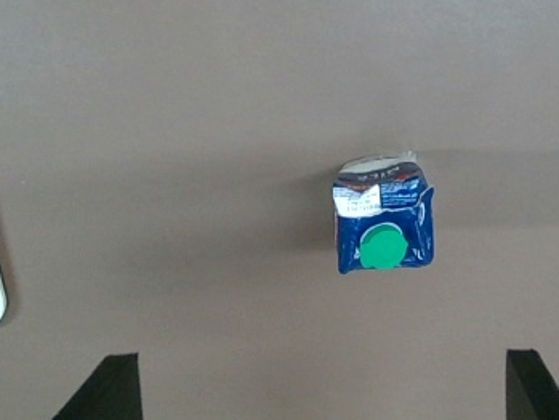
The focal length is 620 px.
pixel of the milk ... <385, 217>
